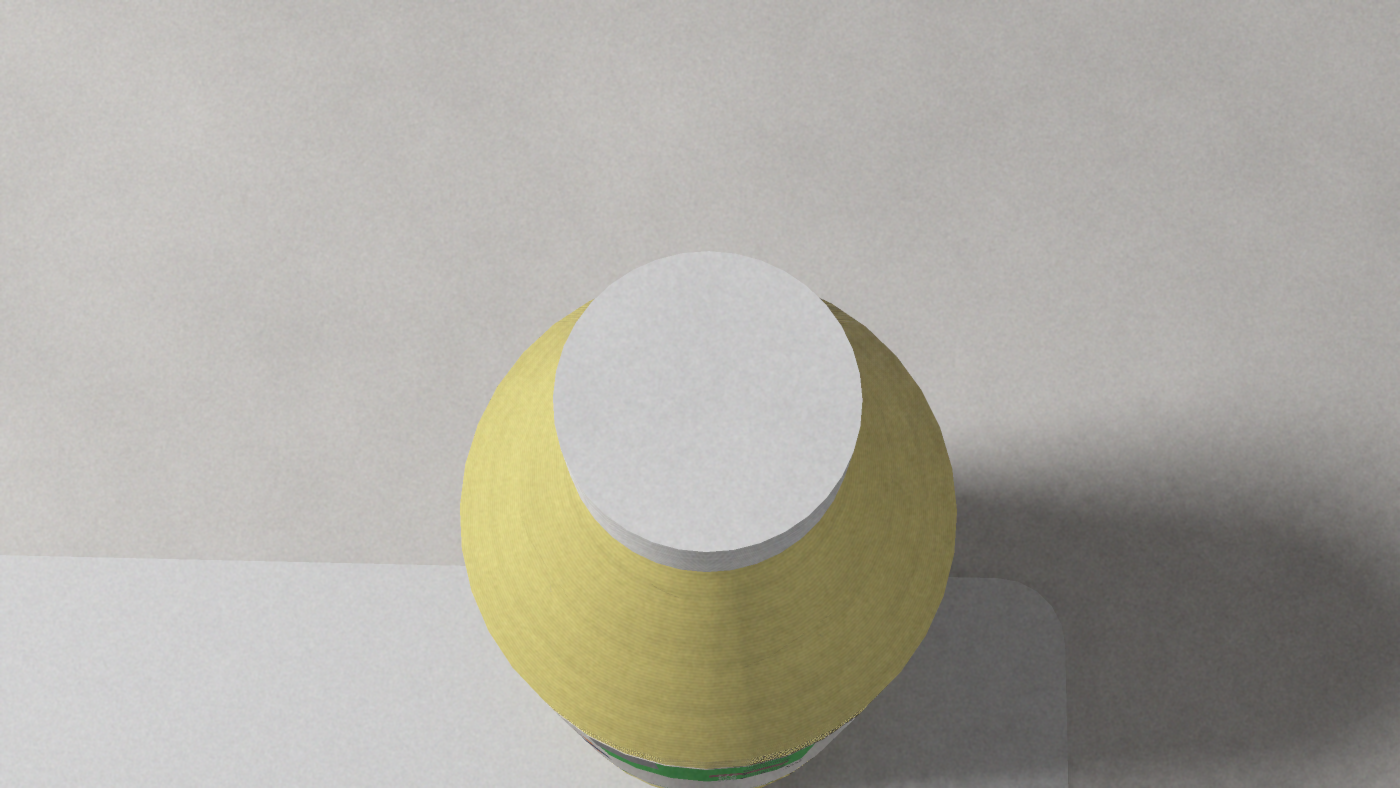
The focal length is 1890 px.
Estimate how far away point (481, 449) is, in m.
0.24
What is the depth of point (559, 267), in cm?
39.2
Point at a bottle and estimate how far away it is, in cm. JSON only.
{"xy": [708, 478], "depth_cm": 18.1}
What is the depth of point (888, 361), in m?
0.24
